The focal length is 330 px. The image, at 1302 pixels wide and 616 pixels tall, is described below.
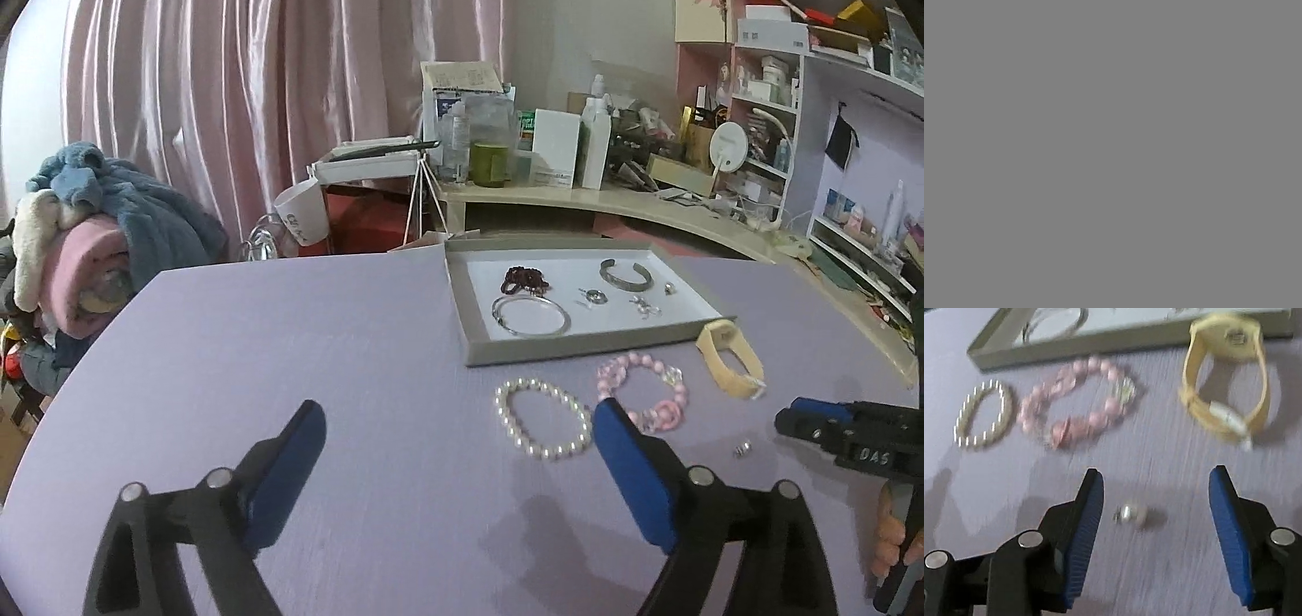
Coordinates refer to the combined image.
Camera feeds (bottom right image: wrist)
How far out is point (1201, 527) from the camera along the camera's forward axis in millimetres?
155

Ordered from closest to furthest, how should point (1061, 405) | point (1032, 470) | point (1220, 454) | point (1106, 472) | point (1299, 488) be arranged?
point (1299, 488)
point (1220, 454)
point (1106, 472)
point (1032, 470)
point (1061, 405)

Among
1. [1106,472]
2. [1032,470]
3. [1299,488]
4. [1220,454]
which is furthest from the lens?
[1032,470]

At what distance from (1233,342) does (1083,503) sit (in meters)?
0.146

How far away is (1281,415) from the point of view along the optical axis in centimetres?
16.8

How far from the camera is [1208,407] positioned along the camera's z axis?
16.6cm

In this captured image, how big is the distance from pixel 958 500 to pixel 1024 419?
8.0 cm

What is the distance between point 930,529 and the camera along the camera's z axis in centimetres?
21.9

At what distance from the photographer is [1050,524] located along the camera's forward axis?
0.302 feet

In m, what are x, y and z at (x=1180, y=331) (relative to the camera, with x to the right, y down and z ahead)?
(0.046, -0.090, 0.211)

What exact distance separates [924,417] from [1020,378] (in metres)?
0.131

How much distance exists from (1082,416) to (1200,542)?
0.391 ft

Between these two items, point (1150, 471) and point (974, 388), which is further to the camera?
point (974, 388)

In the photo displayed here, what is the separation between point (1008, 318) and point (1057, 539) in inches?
12.87

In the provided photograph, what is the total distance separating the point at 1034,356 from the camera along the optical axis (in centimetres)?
26.7

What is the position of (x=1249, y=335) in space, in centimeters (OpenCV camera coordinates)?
(8.0, -7.3, 17.0)

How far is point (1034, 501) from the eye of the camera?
0.200m

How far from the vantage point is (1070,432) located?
0.210m

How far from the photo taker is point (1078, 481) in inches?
7.73

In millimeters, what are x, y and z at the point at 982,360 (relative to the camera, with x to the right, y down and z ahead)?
(-131, -92, 291)

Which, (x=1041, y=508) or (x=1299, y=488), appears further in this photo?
(x=1041, y=508)

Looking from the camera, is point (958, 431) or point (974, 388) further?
point (974, 388)

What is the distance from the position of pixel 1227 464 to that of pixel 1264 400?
3.9cm
